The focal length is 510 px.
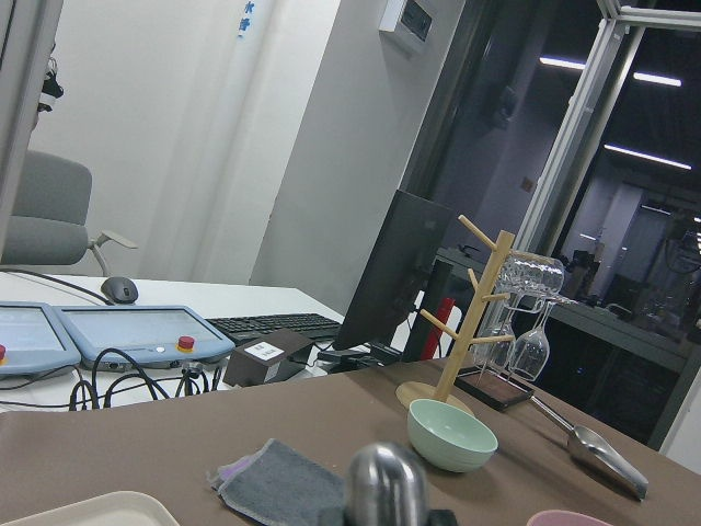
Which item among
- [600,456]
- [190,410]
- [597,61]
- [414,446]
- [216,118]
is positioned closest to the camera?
[190,410]

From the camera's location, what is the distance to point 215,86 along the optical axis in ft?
8.370

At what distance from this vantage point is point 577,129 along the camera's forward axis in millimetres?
1324

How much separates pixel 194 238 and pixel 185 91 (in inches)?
29.40

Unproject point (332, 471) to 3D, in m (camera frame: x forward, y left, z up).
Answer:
(0.613, 0.022, -0.248)

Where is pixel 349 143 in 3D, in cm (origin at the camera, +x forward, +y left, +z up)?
(269.6, 0.6, 65.0)

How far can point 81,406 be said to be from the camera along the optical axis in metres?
0.695

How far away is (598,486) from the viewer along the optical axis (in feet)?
2.739

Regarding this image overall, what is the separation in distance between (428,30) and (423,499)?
302.9 centimetres

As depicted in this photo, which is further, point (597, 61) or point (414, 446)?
point (597, 61)

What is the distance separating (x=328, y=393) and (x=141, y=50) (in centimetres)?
215.4

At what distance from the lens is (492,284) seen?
2.810ft

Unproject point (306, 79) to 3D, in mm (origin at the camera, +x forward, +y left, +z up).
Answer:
(2356, 208, 862)

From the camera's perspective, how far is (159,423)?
0.584 metres

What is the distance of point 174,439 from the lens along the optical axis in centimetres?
56.5

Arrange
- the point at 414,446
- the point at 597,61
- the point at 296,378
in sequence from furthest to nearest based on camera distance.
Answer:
the point at 597,61 → the point at 296,378 → the point at 414,446

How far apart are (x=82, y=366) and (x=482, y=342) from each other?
2.224 feet

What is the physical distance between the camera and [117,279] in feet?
3.914

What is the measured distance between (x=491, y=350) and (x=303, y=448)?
1.870 ft

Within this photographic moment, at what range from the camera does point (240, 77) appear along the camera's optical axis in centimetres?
249.6

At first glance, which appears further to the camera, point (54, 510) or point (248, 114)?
point (248, 114)

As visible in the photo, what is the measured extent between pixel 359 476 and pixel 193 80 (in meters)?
2.774
